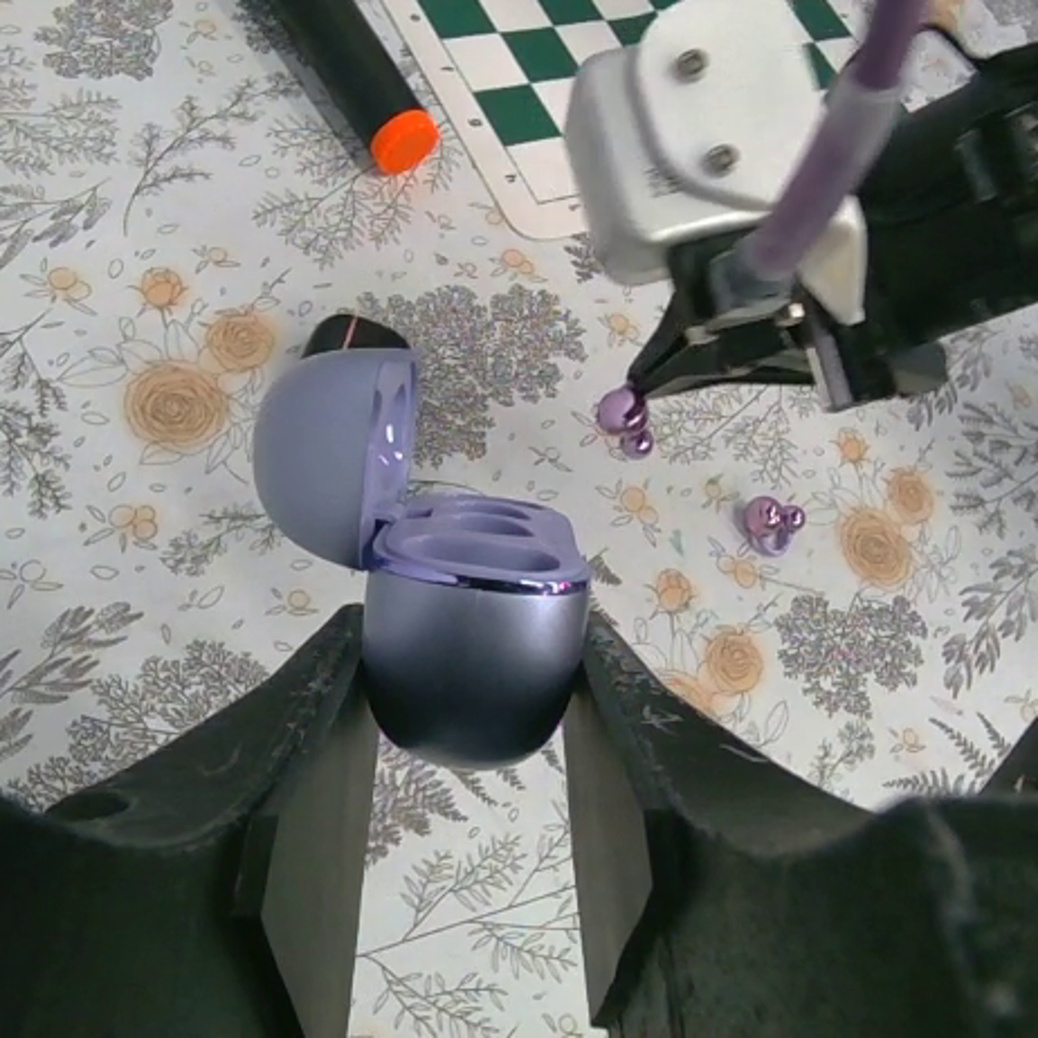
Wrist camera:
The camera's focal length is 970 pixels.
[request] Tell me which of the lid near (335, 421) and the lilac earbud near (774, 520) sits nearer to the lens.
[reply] the lid
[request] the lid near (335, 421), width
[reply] around 1.8 centimetres
